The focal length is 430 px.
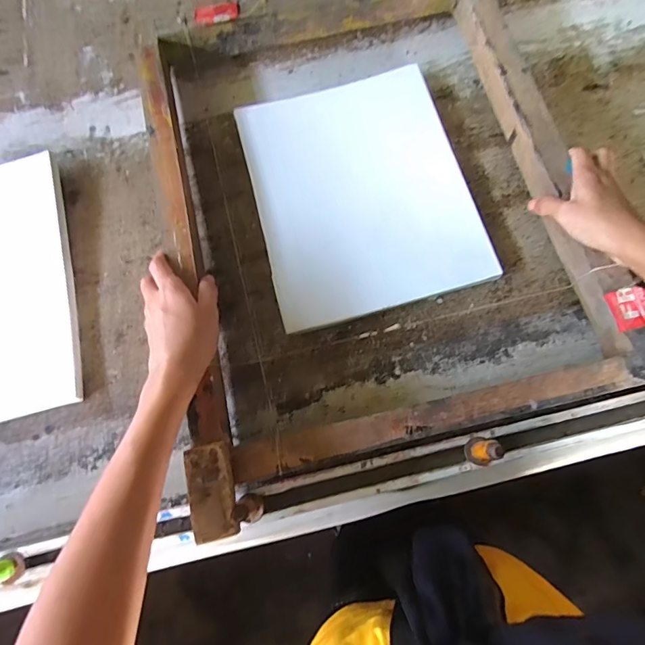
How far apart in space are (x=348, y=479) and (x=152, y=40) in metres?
0.506

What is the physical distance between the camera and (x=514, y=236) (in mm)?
450

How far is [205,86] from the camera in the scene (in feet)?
1.685

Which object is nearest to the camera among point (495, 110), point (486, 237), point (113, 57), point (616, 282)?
point (616, 282)

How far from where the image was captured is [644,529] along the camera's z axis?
1089 millimetres

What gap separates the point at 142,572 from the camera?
0.880 feet

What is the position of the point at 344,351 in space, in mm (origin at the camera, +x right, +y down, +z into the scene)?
(21, 28, 419)

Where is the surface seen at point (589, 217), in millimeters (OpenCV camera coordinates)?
(227, -89, 366)

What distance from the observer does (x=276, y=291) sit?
1.383ft

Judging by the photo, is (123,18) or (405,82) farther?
(123,18)

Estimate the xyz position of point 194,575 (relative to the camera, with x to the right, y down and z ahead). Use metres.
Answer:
(-0.330, 0.650, 1.108)

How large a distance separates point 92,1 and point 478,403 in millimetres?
676

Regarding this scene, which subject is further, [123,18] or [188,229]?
[123,18]

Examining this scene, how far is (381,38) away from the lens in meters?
0.532

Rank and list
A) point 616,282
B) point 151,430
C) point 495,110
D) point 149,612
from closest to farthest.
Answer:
1. point 151,430
2. point 616,282
3. point 495,110
4. point 149,612

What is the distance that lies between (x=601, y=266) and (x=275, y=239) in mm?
305

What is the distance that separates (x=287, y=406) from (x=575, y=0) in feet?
2.016

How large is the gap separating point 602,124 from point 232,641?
1263 mm

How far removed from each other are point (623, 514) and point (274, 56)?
1.282 meters

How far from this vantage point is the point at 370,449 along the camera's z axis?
1.125 feet

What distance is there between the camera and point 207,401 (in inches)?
14.07

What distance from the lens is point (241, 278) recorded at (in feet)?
1.417

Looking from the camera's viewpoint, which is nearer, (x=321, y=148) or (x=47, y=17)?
(x=321, y=148)
